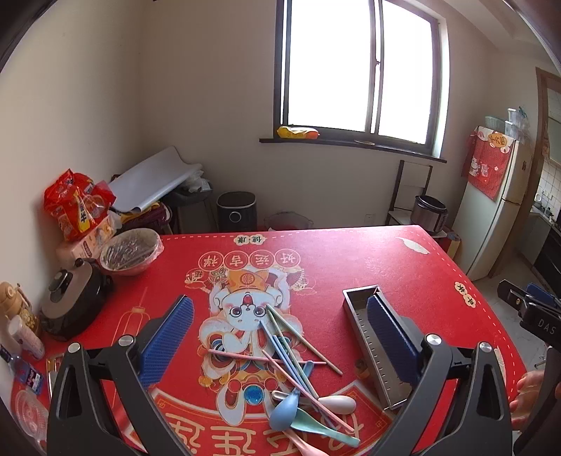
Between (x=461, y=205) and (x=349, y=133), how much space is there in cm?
127.6

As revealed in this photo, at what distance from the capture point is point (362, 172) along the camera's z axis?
1.383 meters

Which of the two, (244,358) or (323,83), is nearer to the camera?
(244,358)

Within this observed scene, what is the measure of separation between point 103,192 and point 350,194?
4.752 ft

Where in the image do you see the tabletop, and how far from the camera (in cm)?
(350, 259), 60.6 cm

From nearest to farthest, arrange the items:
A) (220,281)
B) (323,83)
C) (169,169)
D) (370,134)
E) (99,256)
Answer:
(220,281) < (99,256) < (169,169) < (323,83) < (370,134)

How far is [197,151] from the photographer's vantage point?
1191 millimetres

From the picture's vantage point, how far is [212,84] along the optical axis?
38.98 inches

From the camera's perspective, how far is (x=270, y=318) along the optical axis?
43.9cm

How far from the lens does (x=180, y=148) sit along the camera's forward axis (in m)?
1.161

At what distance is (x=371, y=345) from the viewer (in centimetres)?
37.1

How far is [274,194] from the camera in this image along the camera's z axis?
1.395m

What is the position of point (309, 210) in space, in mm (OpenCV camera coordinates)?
(210, -155, 1490)

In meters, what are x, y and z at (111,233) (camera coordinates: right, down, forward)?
(-0.645, -0.001, 0.648)

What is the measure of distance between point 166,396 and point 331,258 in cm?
54.2

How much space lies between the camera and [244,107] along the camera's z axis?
3.590 ft

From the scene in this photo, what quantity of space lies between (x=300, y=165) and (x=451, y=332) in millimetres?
1202

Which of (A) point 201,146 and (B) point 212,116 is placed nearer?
(B) point 212,116
